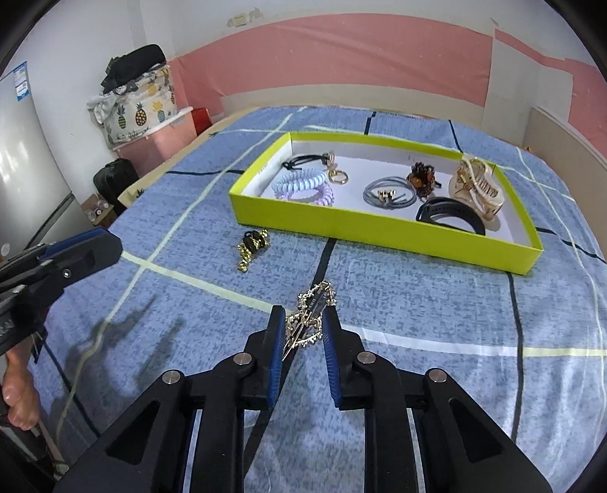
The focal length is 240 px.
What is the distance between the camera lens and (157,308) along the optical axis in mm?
155

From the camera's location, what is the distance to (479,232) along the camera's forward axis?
0.168 m

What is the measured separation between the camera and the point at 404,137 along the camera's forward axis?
32.3cm

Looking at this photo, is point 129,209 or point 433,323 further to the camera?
point 129,209

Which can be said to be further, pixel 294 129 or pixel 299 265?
pixel 294 129

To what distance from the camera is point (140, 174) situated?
3.893 feet

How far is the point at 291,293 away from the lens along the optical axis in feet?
0.513

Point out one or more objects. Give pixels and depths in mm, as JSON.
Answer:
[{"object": "pineapple-print bag", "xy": [135, 109], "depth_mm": 853}, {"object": "gold filigree hair clip", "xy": [312, 300], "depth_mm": 149}, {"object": "yellow-green tray", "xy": [380, 231], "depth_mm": 164}, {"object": "black suitcase", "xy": [114, 178], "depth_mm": 996}]

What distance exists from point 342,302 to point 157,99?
1.444m

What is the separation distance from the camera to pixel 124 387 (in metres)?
0.107

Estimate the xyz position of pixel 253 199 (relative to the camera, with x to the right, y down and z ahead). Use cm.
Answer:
(-4.0, -3.7, 18.2)

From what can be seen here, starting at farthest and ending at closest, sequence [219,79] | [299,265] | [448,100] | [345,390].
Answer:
1. [219,79]
2. [448,100]
3. [299,265]
4. [345,390]

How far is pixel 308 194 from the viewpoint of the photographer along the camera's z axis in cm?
22.8

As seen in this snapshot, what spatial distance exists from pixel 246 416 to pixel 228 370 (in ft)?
0.202

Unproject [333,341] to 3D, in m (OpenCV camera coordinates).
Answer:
(0.012, 0.038, 0.088)

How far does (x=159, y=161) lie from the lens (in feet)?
3.674

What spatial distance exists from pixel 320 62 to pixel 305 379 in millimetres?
1479

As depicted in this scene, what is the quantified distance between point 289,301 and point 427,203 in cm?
13.9
